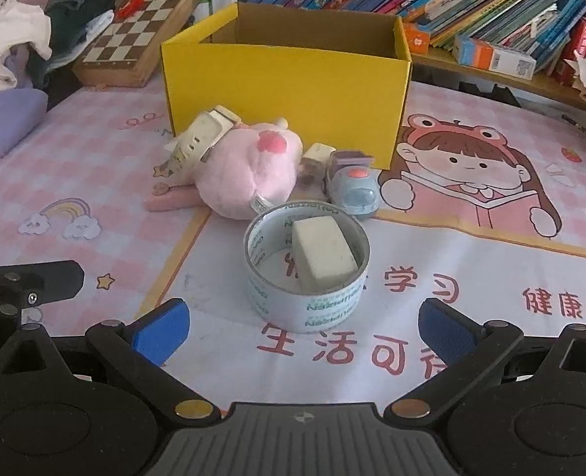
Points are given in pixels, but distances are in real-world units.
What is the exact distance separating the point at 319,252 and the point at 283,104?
0.16 meters

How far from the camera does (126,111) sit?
1.475 feet

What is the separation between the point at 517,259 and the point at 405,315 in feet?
0.42

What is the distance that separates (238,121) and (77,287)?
18.1 centimetres

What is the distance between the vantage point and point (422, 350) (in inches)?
8.98

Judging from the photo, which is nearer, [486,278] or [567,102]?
[486,278]

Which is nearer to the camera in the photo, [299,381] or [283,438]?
[283,438]

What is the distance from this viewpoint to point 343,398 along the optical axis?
20.7 centimetres

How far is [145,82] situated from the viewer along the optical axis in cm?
50.4

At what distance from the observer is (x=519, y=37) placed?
49.2 centimetres

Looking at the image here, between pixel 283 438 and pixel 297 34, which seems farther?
pixel 297 34

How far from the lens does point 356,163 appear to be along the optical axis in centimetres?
29.6

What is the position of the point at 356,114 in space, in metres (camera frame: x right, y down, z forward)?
(0.058, -0.112, 0.319)

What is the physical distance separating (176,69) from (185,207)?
0.14m

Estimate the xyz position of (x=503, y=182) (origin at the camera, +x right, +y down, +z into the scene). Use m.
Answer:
(0.232, -0.059, 0.357)

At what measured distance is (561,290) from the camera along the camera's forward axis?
25.6 centimetres

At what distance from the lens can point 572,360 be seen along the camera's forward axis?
0.07 meters

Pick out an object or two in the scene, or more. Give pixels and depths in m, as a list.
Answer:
- pink plush toy (247, 169): 0.255 m
- empty yellow box (287, 93): 0.314 m
- pink stapler (171, 199): 0.309 m
- chessboard (148, 23): 0.496 m
- white eraser (324, 254): 0.233 m
- small blue toy (354, 186): 0.287 m
